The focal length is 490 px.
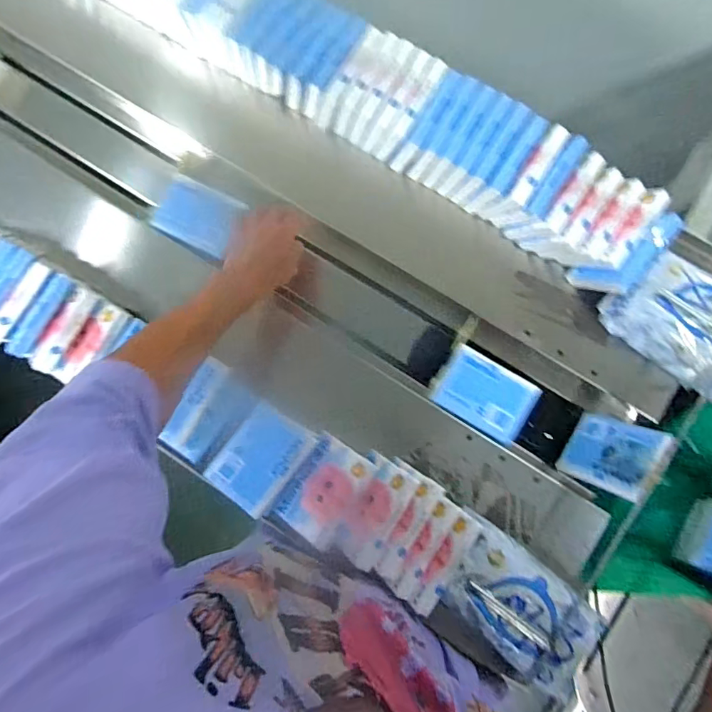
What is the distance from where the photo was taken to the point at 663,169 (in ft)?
3.762

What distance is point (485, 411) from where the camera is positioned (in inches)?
25.02

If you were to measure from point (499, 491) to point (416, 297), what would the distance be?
0.929 feet

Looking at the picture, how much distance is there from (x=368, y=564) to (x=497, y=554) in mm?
142

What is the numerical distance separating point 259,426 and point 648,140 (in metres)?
1.166

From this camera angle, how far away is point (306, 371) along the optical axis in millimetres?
770

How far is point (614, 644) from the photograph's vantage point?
0.626 m

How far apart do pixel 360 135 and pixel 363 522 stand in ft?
1.659

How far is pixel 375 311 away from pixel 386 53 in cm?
34.3

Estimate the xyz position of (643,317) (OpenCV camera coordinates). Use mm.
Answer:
(352, -47, 593)

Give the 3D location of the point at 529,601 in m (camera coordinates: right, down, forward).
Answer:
(0.184, 0.260, 0.515)

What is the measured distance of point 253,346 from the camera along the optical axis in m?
0.782

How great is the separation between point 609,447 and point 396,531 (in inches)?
10.91

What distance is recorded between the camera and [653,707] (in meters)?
0.598

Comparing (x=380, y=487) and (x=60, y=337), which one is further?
(x=60, y=337)

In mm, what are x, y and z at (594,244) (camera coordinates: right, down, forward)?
(292, -136, 594)

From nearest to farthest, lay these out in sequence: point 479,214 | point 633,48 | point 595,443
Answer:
1. point 595,443
2. point 479,214
3. point 633,48

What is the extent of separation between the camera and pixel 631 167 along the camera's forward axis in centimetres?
123.0

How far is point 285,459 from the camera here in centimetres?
59.5

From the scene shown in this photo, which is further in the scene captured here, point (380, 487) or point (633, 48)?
point (633, 48)

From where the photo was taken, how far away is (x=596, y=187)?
0.612m

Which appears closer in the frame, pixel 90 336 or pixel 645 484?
pixel 645 484

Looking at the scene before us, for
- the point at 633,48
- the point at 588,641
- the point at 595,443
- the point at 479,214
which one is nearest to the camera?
the point at 588,641
